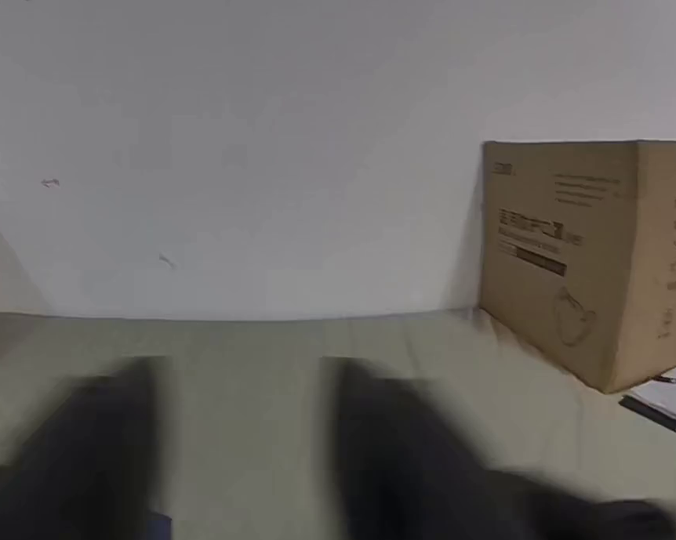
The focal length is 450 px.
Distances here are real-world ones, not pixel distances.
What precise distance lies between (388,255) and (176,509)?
2.998 feet

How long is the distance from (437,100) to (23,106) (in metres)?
1.19

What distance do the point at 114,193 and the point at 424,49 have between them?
0.96m

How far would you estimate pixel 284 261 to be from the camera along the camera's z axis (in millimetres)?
1224

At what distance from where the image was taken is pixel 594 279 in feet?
2.83

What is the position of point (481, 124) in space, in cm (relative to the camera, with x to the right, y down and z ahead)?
(44.0, -41.2, 125.1)

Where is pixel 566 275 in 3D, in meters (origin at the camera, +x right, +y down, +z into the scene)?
(0.521, 0.034, 0.953)

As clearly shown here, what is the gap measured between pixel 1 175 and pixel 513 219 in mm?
1430

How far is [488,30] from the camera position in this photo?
1179 millimetres

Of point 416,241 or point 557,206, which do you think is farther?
point 416,241

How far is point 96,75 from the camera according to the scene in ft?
3.21

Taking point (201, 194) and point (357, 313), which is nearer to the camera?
point (201, 194)

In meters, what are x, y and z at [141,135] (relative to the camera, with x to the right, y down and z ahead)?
(-0.515, -0.347, 1.052)

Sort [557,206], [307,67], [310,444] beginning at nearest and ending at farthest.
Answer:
[310,444] → [557,206] → [307,67]

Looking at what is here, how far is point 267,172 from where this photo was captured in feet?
3.79

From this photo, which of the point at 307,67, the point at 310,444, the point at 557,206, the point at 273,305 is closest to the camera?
the point at 310,444

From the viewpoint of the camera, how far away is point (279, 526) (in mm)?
521

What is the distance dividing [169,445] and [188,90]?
0.87 metres

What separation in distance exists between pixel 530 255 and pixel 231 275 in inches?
31.14

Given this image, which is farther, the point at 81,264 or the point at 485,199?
the point at 485,199

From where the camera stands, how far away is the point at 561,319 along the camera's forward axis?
97.6 cm

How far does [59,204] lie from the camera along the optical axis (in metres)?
1.05

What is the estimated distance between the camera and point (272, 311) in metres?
1.25
